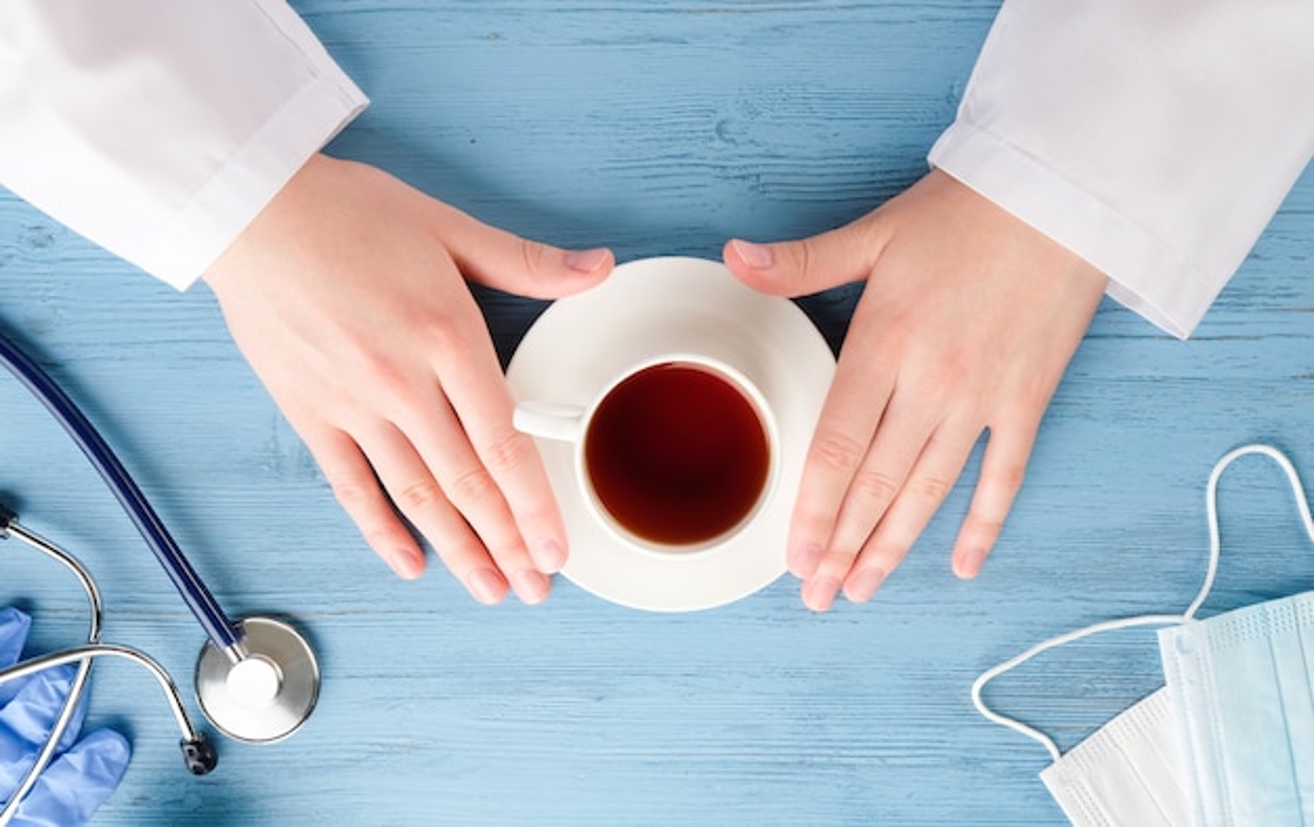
1. Tell me how far into the scene the white coffee cup sits, measured from the camera. [inches] Format: JSON
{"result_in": 26.3}
2. Tell me how far into the scene the stethoscope chest piece sits, measured from the camera. [inches] Format: JSON
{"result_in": 28.0}
3. Tell me how far into the scene the spot at (1021, 1) sits, measured from the camera. [inches] Format: JSON
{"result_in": 25.8}
4. Tell me how far into the scene the white saucer sits, measured from the camera. [inches] Format: JSON
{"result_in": 26.6}
5. Tell me how far into the scene the spot at (189, 208) sits, measured from the camera. [inches] Format: JSON
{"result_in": 25.2}
6. Tell me how far into the scene the spot at (1088, 691) sits, measured from the camera. [inches] Format: JSON
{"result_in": 28.6}
7. Estimate the true distance between the white saucer at (645, 334) and the stethoscope chest piece at (259, 683). [inches] Format: JSON
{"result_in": 8.6}
